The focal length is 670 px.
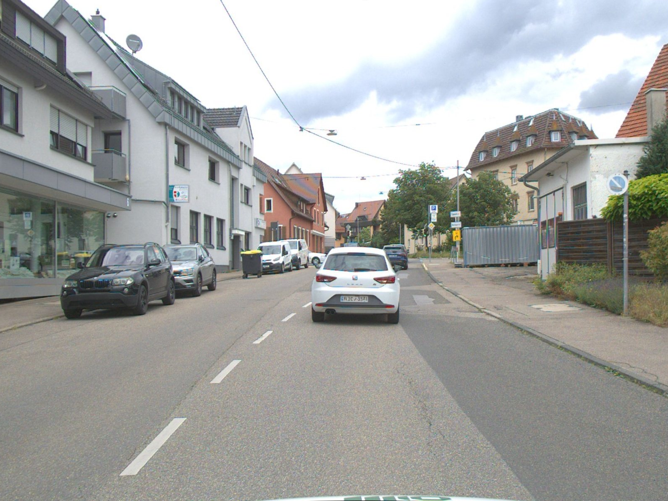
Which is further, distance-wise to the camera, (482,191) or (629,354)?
(482,191)

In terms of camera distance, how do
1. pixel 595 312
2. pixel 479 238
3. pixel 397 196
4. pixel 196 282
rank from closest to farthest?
1. pixel 595 312
2. pixel 196 282
3. pixel 479 238
4. pixel 397 196

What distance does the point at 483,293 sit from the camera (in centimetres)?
2063

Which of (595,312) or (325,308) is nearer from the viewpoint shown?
(325,308)

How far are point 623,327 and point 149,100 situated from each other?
2572 centimetres

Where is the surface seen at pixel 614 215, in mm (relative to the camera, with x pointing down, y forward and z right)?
(-840, 16740, 7079)

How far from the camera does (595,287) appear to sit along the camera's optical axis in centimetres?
1509

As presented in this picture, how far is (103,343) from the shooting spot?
36.4 feet

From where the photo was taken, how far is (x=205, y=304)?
1802 centimetres

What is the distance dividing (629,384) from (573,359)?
170 centimetres

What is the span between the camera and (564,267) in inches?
719

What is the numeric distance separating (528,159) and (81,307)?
68.2m

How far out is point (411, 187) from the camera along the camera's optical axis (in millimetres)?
78970

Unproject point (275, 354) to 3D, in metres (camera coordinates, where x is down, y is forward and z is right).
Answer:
(1.39, 9.47, -0.82)

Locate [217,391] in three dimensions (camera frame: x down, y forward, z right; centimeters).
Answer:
(140, 705, -121)

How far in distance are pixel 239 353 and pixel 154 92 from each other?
88.5 ft

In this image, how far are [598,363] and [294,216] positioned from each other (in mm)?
56994

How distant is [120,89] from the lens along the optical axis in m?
32.3

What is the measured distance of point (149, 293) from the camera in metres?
16.5

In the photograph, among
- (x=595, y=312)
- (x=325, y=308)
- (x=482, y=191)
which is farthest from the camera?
(x=482, y=191)

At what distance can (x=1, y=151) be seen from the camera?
16795 mm

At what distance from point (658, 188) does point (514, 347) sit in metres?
7.87

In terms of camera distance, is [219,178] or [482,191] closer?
[219,178]
